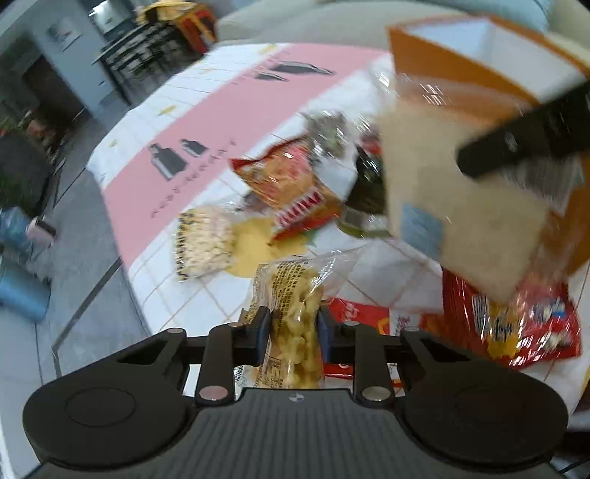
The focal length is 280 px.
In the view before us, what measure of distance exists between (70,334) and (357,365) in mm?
1377

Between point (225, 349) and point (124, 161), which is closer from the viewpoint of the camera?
point (225, 349)

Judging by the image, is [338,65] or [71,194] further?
[71,194]

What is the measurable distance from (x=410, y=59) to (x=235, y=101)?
13.63 inches

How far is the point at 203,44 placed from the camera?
223.7cm

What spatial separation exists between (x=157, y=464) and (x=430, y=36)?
417 mm

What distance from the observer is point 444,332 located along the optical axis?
16.9cm

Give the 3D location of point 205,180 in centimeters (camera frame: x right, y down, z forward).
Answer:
(-12.3, -8.2, 36.4)

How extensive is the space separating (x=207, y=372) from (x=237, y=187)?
28.7 cm

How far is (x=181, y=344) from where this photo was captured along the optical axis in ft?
0.278

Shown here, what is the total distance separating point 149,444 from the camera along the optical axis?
0.038 meters

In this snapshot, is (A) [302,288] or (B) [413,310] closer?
(A) [302,288]

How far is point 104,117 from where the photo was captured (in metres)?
2.729

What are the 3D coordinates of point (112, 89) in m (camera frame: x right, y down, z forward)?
(-2.938, -2.445, 3.275)

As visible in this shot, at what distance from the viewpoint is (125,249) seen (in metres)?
0.354

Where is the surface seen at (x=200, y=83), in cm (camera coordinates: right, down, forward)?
(-24.9, -41.8, 62.4)

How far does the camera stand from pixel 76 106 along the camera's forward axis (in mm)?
3417

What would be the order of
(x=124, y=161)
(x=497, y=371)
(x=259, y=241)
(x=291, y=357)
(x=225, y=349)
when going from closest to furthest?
1. (x=497, y=371)
2. (x=225, y=349)
3. (x=291, y=357)
4. (x=259, y=241)
5. (x=124, y=161)

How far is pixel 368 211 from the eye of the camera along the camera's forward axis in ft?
0.767

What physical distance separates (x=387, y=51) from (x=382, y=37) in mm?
101

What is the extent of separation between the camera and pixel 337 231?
255mm

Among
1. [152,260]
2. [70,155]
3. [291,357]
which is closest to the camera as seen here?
[291,357]

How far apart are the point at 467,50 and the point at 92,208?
1873 millimetres
